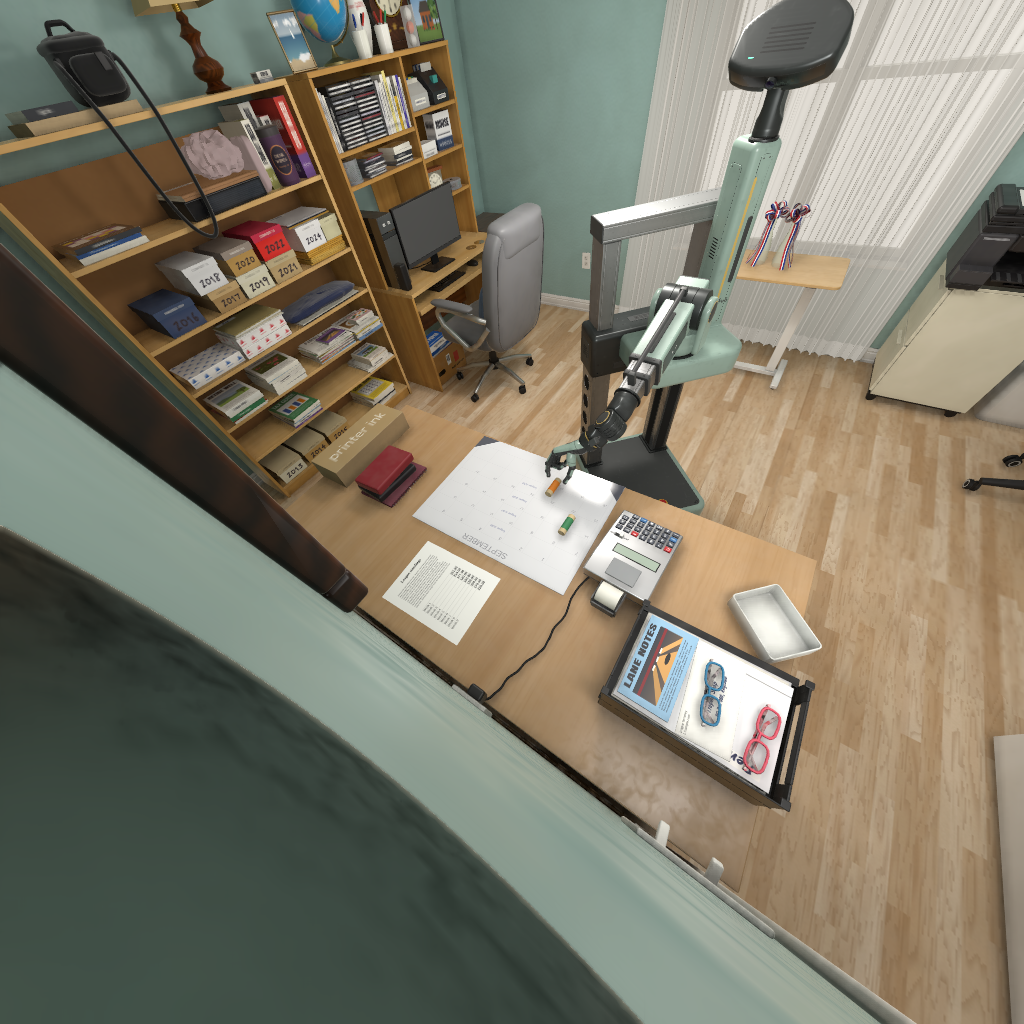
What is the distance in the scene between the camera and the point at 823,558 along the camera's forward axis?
1.73 metres

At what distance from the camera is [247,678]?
21.7 centimetres

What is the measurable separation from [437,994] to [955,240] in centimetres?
340.3

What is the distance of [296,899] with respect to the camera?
3.85 inches

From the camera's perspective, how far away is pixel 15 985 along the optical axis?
0.168 feet

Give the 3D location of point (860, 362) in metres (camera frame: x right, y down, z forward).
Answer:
(2.409, -1.033, 2.501)

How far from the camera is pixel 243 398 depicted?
1.97 metres

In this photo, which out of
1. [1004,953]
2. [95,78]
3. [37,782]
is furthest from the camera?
[95,78]

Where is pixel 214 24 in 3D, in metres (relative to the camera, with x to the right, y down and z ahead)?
(-1.303, -2.135, 1.585)

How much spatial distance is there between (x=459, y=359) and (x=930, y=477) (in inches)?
120.24

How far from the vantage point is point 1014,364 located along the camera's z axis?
71.72 inches

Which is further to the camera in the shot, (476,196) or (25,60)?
(476,196)

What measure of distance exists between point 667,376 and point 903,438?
76.59 inches

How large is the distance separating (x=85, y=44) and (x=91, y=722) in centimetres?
233.7

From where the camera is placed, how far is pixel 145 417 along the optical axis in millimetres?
113

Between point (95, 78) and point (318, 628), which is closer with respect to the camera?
point (318, 628)

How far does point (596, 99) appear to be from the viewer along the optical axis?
230.7 centimetres

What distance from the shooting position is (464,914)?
0.488ft

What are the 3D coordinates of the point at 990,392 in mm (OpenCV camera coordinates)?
(2721, -680, 2058)

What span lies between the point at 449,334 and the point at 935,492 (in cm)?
290.9

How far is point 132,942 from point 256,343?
2.45 meters

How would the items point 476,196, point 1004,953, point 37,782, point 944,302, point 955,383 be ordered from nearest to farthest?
point 37,782, point 1004,953, point 944,302, point 955,383, point 476,196

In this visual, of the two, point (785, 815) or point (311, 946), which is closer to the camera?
point (311, 946)
